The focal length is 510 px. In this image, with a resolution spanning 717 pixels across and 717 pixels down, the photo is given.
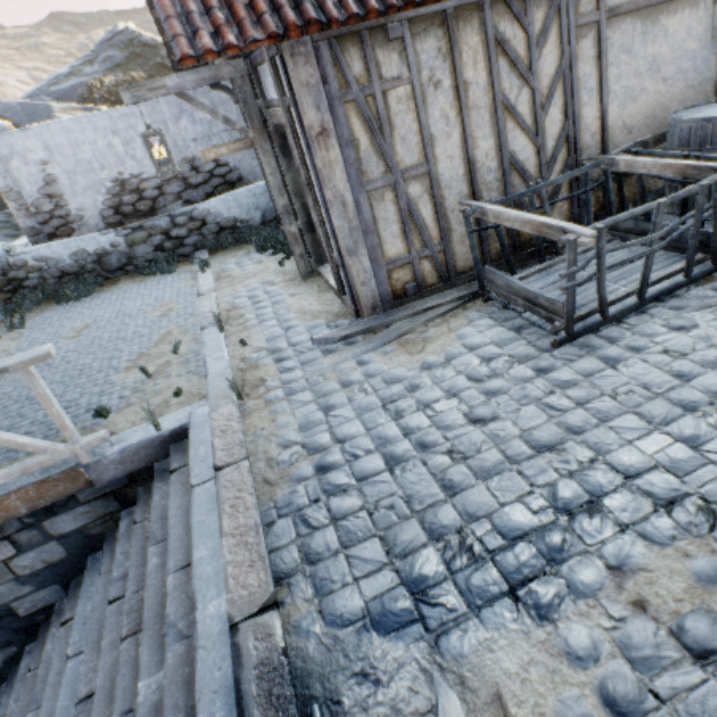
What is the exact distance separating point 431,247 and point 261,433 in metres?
2.78

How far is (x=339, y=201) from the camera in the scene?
17.0ft

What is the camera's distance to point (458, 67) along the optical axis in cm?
494

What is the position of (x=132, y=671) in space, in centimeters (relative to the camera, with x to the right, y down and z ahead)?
(-150, 209, 362)

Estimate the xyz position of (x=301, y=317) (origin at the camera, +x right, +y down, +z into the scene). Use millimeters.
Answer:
(-713, -547, 6556)

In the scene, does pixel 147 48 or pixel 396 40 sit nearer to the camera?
pixel 396 40

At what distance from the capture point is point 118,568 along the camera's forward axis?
4737 millimetres

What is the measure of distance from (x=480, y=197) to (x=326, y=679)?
15.8ft

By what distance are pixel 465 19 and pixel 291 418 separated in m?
4.21

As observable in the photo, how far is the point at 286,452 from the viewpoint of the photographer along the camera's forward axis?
4278 mm

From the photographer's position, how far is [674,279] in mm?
4693

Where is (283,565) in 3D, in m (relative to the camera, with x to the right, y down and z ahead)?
(-0.46, 1.29, 3.31)

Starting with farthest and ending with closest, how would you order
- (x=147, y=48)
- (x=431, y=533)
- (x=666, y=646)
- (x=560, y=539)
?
(x=147, y=48) > (x=431, y=533) > (x=560, y=539) > (x=666, y=646)

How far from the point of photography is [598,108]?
18.4 ft

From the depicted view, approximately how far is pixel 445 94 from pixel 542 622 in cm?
474

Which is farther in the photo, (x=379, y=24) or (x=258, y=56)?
(x=258, y=56)

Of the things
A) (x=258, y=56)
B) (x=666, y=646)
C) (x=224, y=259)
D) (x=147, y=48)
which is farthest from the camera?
(x=147, y=48)

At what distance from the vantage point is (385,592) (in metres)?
2.95

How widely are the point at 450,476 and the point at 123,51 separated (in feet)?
87.2

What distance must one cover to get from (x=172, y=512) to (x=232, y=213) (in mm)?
7501

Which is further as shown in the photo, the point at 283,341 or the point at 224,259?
the point at 224,259

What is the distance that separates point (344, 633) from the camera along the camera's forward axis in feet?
9.23

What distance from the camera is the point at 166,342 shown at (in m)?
7.01
